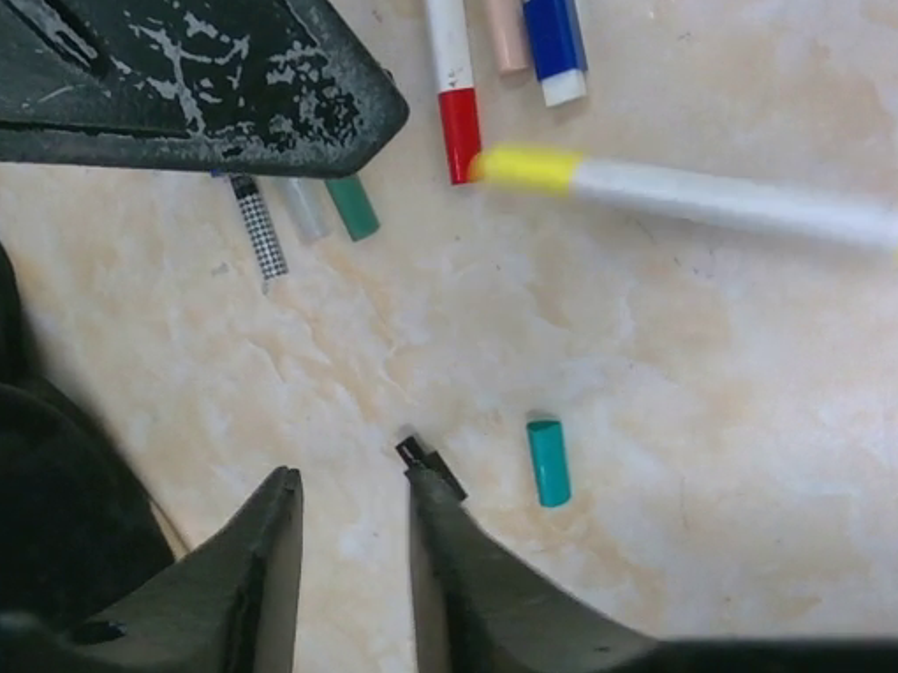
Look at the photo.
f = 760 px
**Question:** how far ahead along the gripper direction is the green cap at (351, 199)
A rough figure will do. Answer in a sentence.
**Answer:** The green cap at (351, 199) is 16 centimeters ahead.

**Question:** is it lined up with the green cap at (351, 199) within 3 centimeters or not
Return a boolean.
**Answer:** false

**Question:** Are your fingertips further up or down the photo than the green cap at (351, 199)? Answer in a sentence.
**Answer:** In the photo, the fingertips appear further down.

